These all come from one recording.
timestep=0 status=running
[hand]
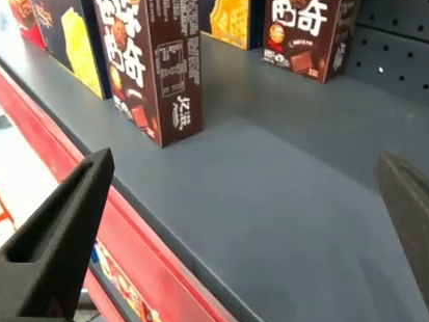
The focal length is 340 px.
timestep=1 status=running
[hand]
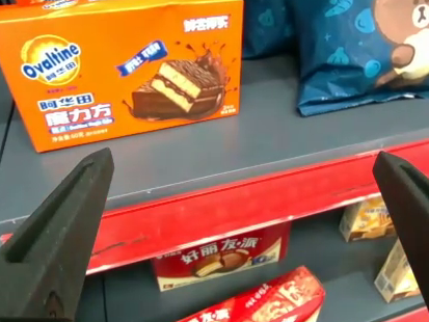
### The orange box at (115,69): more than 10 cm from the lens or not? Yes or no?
yes

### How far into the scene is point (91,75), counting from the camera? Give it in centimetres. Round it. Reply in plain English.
Somewhere near 25 cm.

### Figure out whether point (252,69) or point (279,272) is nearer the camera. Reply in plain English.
It's point (252,69).

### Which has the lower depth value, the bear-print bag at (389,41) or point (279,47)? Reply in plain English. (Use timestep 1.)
The bear-print bag at (389,41) is nearer the lens.

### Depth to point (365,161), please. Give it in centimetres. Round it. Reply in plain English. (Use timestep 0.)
Approximately 27 cm.

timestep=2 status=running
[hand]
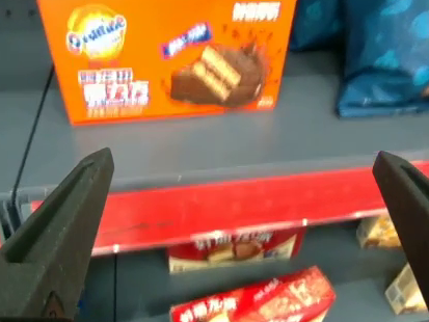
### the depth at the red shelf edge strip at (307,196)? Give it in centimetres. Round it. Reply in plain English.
Close to 26 cm.

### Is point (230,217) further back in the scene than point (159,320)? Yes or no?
no

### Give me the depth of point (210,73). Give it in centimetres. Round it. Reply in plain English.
Roughly 28 cm.

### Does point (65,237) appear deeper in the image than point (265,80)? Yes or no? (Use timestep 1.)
no

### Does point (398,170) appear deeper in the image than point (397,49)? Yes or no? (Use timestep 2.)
no

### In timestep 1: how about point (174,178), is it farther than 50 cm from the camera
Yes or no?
no

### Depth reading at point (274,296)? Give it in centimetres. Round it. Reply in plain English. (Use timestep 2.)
Roughly 49 cm.

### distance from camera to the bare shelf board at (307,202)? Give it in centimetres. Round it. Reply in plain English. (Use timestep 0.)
About 24 cm from the camera.

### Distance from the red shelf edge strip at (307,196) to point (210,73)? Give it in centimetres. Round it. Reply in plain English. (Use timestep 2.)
Around 13 cm, point to point.

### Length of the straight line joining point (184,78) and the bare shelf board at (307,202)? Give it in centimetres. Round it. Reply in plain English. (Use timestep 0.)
Estimated: 13 cm.

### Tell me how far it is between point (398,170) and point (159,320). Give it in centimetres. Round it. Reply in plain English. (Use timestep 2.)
I'd say 55 cm.

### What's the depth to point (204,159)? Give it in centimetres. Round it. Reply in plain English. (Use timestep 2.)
Looks like 26 cm.

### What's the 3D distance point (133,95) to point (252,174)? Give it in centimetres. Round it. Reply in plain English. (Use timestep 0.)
Looks like 12 cm.

